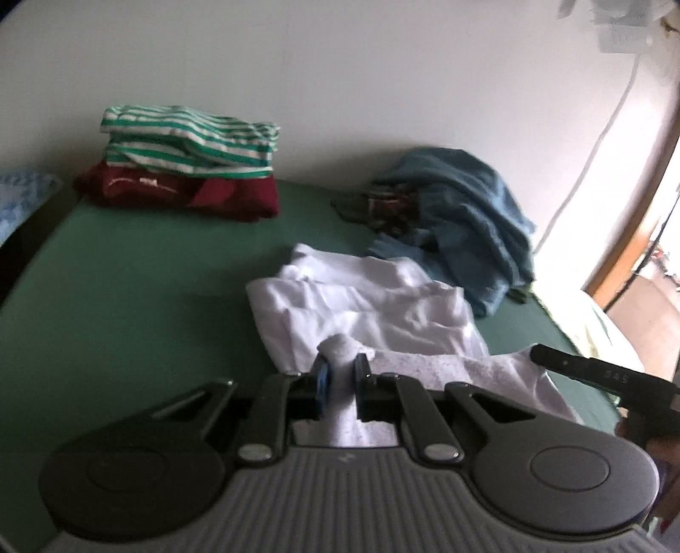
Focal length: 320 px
How far into the scene is the folded green-striped shirt located at [187, 141], counting from the camera? Answer in cm. about 33.1 centimetres
Can you estimate how far the surface at [356, 324] is from the surface at [456, 218]? Answer in cm. about 29.2 centimetres
Report the depth value at the white garment located at [374, 306]. Answer in cm. about 35.0 centimetres
Quick one: depth of the surface at [595, 271]? Answer in cm. about 114.2 centimetres
